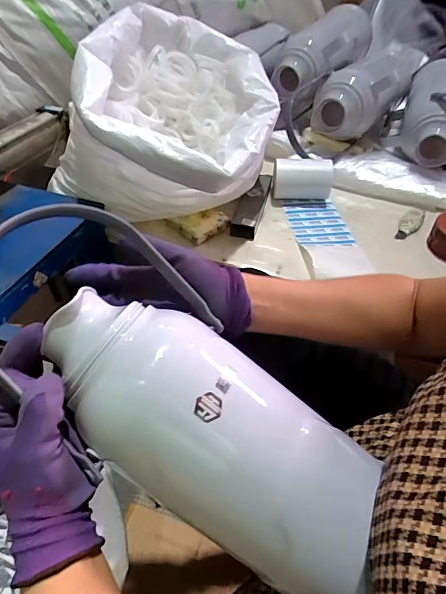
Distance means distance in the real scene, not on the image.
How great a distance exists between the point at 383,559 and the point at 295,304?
0.23 m

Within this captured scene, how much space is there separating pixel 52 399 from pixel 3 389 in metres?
0.04

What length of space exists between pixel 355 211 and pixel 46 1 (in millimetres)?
775

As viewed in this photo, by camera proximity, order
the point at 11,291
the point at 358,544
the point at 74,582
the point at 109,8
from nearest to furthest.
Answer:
the point at 74,582
the point at 358,544
the point at 11,291
the point at 109,8

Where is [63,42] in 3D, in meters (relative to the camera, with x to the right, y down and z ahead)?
(-0.334, -0.533, 0.819)

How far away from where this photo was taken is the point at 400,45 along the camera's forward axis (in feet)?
3.72

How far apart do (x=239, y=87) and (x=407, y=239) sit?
1.400 feet

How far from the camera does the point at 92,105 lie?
22.29 inches

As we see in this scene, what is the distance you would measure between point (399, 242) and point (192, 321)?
52.4 centimetres

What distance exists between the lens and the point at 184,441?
1.069 ft

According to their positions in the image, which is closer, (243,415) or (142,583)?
(243,415)

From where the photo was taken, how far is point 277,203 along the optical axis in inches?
32.20

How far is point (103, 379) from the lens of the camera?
1.029 ft

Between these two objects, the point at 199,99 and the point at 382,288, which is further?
the point at 199,99

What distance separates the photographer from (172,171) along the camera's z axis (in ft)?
1.92

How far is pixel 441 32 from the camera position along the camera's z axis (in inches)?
45.21

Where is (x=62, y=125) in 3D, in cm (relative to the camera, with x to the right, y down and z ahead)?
(-32.4, -34.7, 78.9)

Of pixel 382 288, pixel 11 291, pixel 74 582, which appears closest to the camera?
pixel 74 582

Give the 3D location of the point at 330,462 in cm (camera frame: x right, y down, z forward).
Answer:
(9.5, 14.6, 34.6)

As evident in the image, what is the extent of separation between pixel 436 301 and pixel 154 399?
32.0cm

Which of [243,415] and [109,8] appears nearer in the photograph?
[243,415]

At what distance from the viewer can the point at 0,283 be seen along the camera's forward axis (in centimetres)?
53.9

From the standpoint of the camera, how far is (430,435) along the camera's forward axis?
11.70 inches
